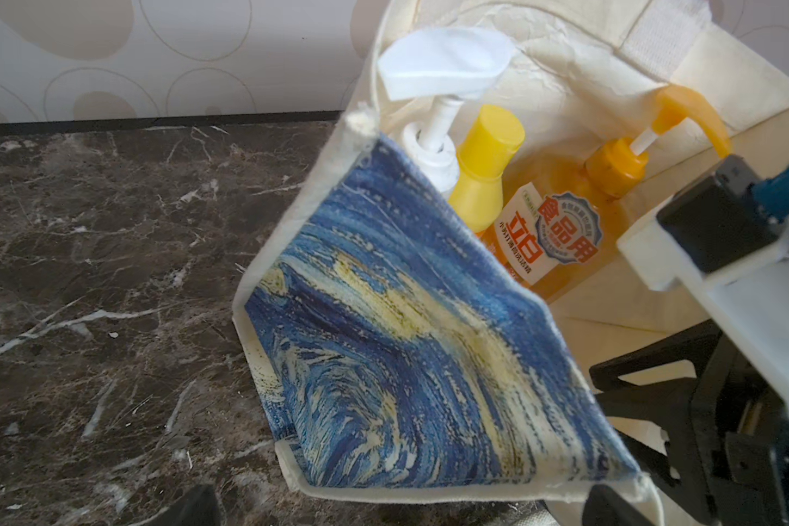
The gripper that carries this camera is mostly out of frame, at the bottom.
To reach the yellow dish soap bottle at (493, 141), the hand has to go right.
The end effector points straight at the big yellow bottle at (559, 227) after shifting 11.2 cm right and 1.3 cm up.
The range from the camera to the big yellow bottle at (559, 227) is 25.9 cm.
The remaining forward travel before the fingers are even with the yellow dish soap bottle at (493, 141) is 13.2 cm.
